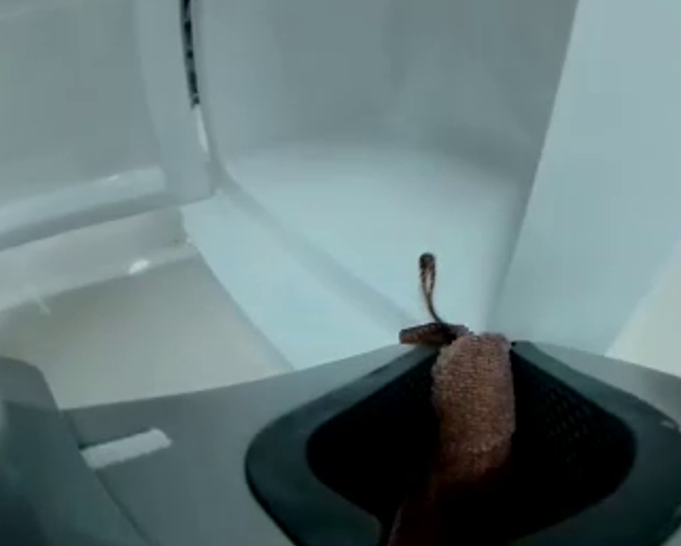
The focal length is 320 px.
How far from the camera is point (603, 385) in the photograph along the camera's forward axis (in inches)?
2.47

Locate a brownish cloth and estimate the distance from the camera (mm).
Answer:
(474, 415), 91 mm

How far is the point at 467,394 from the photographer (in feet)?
0.30

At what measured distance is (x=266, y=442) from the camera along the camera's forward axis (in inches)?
2.80

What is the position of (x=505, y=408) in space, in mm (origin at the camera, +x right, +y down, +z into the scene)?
(46, 44, 89)

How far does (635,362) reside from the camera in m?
0.18

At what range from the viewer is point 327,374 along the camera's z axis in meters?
0.10

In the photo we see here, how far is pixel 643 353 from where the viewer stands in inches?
7.19

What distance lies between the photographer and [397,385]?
9.0 centimetres

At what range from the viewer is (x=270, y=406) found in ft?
0.28
